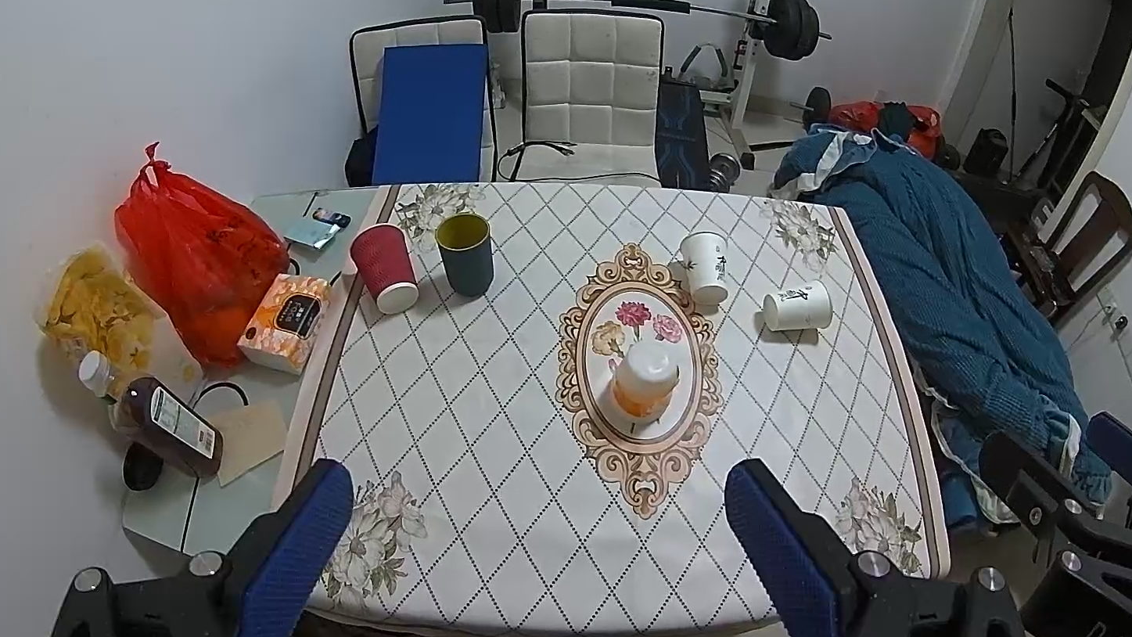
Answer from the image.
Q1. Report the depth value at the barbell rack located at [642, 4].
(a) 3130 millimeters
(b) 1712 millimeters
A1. (b) 1712 millimeters

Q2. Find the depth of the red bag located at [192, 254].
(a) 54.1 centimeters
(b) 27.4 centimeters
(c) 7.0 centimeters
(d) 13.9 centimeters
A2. (a) 54.1 centimeters

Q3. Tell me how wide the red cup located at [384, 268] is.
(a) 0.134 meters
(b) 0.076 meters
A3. (b) 0.076 meters

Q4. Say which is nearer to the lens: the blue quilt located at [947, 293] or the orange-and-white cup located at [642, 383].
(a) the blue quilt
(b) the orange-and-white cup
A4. (b) the orange-and-white cup

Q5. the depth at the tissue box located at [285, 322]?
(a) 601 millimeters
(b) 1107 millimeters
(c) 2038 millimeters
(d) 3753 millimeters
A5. (a) 601 millimeters

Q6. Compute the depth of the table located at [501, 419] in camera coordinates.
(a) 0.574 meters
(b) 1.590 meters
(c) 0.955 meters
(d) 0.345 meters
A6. (a) 0.574 meters

